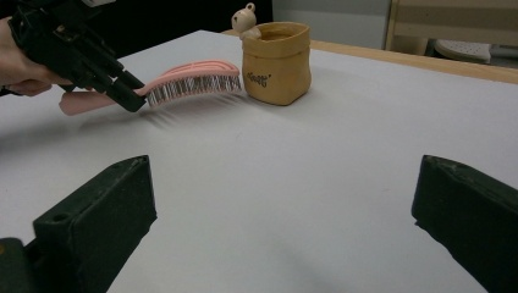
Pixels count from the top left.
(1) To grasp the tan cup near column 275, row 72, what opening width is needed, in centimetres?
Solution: around 7.6 centimetres
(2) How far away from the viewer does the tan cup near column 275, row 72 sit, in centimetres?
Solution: around 28.7 centimetres
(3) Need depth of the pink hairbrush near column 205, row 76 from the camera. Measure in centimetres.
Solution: around 31.8 centimetres
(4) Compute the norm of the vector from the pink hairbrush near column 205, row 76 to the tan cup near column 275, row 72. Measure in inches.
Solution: around 3.4 inches
